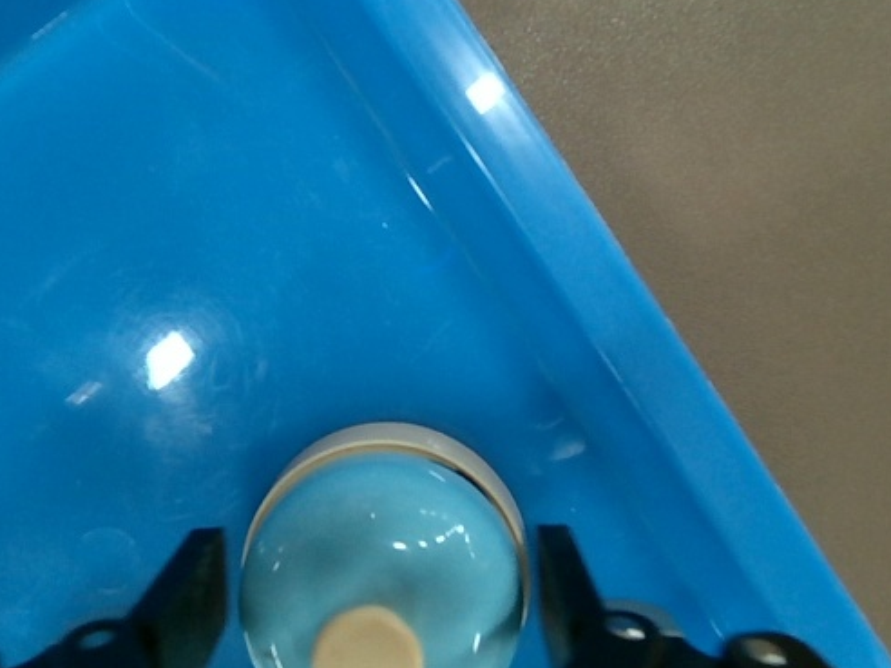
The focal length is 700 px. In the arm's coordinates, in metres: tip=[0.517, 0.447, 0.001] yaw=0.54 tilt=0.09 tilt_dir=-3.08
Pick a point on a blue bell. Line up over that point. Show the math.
Blue bell: at (386, 594)
Where the gripper would land: (379, 552)
Error right in the image ≈ 0.006 m
Error up in the image ≈ 0.009 m, after correcting for the viewing angle (in raw pixels, the point is below the landing spot)
Image right, in the arm's axes = (cos(yaw), sin(yaw)) = (cos(0.54), sin(0.54)) = (0.858, 0.514)
Image up, in the arm's axes = (-sin(yaw), cos(yaw)) = (-0.514, 0.858)
Move = error right × image right + error up × image up = 0.006 × (0.858, 0.514) + 0.009 × (-0.514, 0.858) = (0.001, 0.011) m
New position = tip + move = (0.517, 0.447) + (0.001, 0.011) = (0.518, 0.458) m
Distance to move = √(0.001² + 0.011²) = 0.011 m
Lined up to begin with (within 0.02 m)? 0.011 < 0.02, so yes
